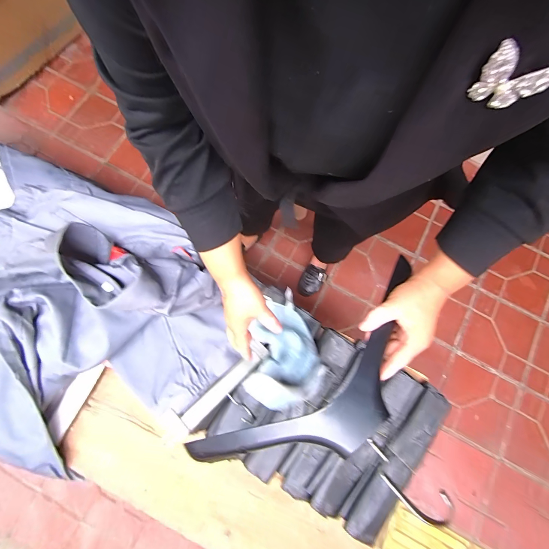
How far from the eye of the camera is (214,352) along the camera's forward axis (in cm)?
63.6

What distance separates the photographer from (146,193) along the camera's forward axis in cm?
133.3

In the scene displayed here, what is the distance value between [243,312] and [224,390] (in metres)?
0.287

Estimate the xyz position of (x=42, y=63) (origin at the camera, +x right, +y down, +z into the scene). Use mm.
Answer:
(-1244, -1137, 1524)

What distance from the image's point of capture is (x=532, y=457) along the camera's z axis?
119.4 centimetres

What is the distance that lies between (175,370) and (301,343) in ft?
0.908

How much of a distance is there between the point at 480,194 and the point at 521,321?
4.418 feet

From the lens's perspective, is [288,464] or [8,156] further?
[8,156]

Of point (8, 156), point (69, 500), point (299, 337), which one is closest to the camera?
point (299, 337)

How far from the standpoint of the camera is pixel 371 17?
5.96 inches

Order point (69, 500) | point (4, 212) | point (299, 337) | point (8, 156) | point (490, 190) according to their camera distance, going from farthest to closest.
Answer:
point (69, 500) > point (8, 156) > point (4, 212) > point (299, 337) > point (490, 190)

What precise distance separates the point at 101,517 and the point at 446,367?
1.483m

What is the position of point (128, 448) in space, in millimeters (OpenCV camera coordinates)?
(-331, 395, 688)

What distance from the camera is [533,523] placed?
3.909 ft

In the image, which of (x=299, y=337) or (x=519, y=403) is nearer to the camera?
(x=299, y=337)

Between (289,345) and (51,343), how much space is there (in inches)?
19.09

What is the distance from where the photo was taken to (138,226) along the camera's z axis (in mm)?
701

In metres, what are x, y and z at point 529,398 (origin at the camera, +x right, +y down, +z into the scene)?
(1.098, 0.528, 1.209)

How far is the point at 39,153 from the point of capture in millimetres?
1390

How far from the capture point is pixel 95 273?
21.89 inches

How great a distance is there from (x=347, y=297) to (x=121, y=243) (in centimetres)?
92.3

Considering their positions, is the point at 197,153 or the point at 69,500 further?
the point at 69,500

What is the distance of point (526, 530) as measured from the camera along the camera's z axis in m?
1.171
